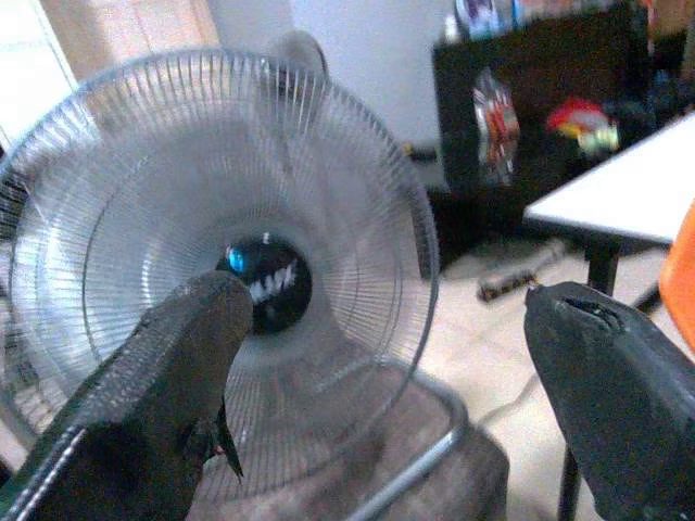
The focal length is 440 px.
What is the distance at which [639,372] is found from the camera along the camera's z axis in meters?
0.066

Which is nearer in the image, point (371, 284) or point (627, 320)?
point (627, 320)

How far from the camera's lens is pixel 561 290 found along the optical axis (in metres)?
0.084

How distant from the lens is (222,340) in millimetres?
83

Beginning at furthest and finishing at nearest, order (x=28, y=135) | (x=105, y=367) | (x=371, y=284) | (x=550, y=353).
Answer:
(x=371, y=284) > (x=28, y=135) > (x=550, y=353) > (x=105, y=367)

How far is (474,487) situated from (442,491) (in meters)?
0.036

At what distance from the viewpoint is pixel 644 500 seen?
0.215ft

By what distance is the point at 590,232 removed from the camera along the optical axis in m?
0.465

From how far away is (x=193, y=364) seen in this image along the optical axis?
0.071 m

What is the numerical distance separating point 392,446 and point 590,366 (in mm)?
487

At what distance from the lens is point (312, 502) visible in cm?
47.0

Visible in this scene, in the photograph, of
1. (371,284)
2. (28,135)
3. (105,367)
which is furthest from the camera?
(371,284)

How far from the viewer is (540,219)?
0.501 meters

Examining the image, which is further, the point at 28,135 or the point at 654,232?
the point at 654,232

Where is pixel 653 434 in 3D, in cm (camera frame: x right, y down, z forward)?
(4.3, 2.5, 6.3)

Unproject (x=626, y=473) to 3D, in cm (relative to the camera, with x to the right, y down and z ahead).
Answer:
(4.3, 3.3, 6.8)

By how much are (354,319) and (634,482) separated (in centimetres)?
34.2

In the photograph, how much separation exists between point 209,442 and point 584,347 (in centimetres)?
6.7

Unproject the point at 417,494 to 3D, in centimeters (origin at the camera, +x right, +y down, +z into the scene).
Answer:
(7.4, 25.6, 48.1)

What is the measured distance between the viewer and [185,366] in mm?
69

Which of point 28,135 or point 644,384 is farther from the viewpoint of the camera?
point 28,135

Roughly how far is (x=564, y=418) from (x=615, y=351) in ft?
0.069
